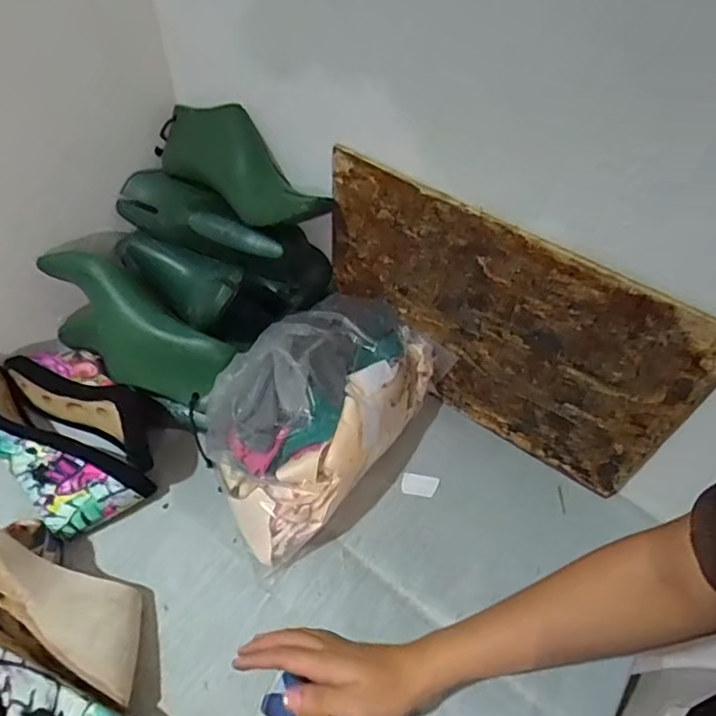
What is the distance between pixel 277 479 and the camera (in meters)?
0.50

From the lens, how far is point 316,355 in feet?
1.67

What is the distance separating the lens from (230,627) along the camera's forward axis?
49.5 centimetres

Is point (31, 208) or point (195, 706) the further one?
point (31, 208)

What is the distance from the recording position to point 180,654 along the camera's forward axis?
0.49m

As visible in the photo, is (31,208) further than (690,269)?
Yes

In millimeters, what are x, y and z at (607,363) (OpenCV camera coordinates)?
(209, 5, 469)

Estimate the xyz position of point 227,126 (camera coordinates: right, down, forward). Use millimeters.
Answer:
(-136, -242, 585)

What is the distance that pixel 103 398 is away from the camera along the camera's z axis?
592 mm

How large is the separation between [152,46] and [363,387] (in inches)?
16.51

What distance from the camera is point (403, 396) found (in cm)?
56.7

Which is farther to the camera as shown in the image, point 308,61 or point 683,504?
point 683,504

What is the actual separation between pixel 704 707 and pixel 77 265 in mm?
658

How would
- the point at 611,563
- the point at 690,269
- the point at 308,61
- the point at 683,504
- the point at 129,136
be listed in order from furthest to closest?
the point at 129,136, the point at 683,504, the point at 308,61, the point at 690,269, the point at 611,563

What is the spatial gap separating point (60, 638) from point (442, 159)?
507 millimetres

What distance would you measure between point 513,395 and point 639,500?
0.17 meters

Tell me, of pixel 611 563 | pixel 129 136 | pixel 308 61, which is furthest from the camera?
pixel 129 136

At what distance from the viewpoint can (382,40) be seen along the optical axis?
15.55 inches

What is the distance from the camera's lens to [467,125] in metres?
0.45

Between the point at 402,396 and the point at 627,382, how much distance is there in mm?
205

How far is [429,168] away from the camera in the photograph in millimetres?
532

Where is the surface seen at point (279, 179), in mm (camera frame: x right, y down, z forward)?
(-80, -182, 569)

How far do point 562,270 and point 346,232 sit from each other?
232mm
